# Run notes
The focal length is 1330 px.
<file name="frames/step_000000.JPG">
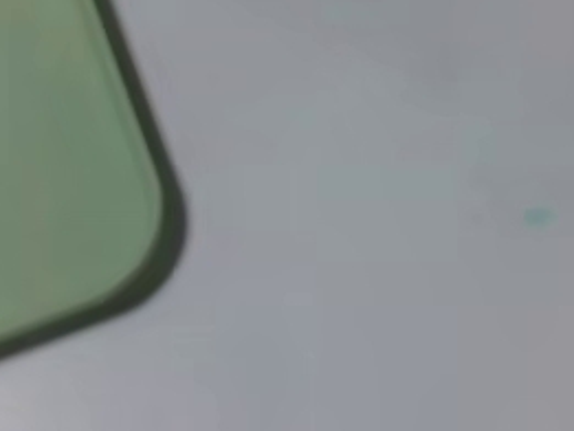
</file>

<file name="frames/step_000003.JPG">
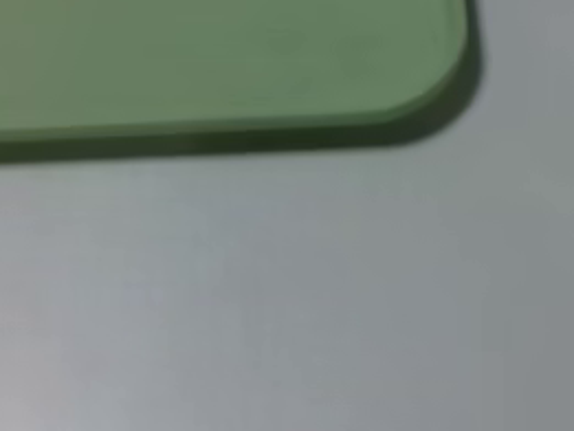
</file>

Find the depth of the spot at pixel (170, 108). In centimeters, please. 42.4 cm.
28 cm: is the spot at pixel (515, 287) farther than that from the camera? Yes.
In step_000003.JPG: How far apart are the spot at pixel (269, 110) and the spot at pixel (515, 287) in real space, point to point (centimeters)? 9.5 cm.
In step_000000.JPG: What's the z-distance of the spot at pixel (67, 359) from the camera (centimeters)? 42.4 cm.
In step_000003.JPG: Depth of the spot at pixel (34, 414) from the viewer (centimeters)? 37.7 cm.
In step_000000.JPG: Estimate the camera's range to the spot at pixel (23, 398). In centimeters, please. 42.0 cm.
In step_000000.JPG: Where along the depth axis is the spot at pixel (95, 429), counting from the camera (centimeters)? 41.4 cm.
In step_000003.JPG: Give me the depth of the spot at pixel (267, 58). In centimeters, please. 42.9 cm.
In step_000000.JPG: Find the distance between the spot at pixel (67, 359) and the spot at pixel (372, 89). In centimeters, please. 13.5 cm.
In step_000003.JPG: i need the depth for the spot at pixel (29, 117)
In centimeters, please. 42.7 cm.
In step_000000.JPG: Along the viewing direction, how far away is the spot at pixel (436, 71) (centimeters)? 45.5 cm.
